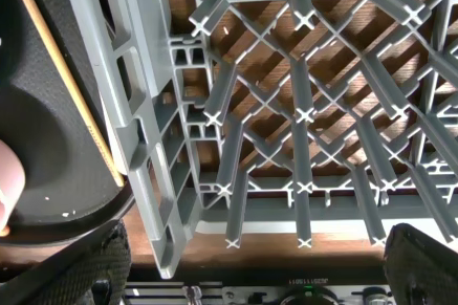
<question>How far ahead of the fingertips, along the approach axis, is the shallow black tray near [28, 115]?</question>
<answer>21.1cm</answer>
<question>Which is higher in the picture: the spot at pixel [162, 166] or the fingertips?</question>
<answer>The spot at pixel [162, 166]</answer>
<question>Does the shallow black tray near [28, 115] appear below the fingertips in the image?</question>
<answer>No</answer>
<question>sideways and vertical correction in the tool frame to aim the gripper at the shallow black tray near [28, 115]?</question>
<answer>Left 21.4cm, down 5.9cm</answer>
